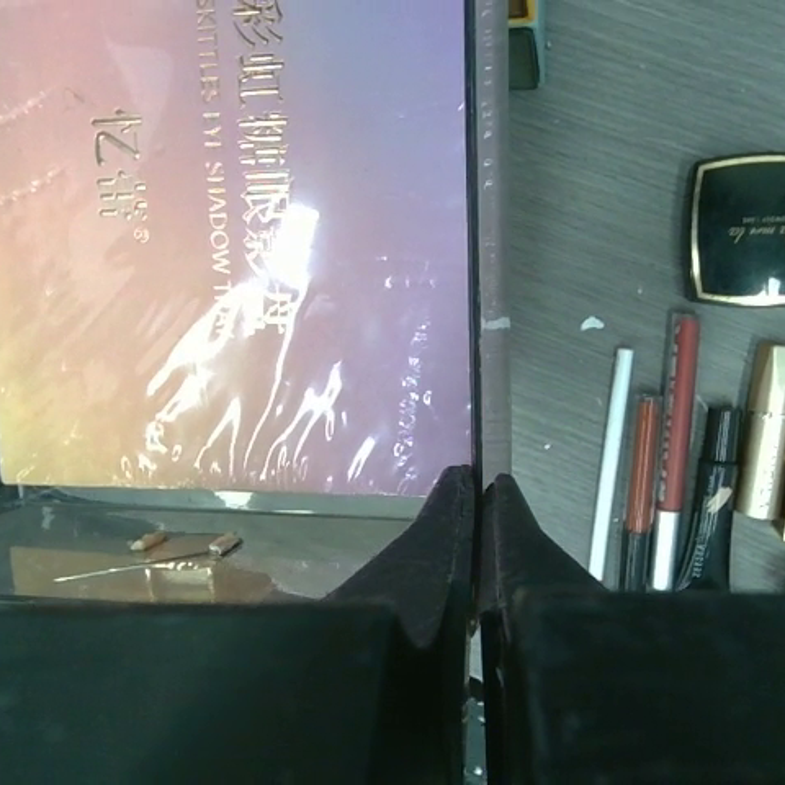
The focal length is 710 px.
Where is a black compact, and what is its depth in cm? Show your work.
Pixel: (766, 197)
Edge pixels: (767, 154), (767, 306)
Apparent span = 306 - 154 = 152 px
True span ~ 6.6 cm
Distance from the camera = focal length * true span / apparent span = 710 * 6.6 / 152 = 30.8 cm
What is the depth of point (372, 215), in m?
0.163
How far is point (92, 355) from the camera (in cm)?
18.6
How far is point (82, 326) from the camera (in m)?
0.185
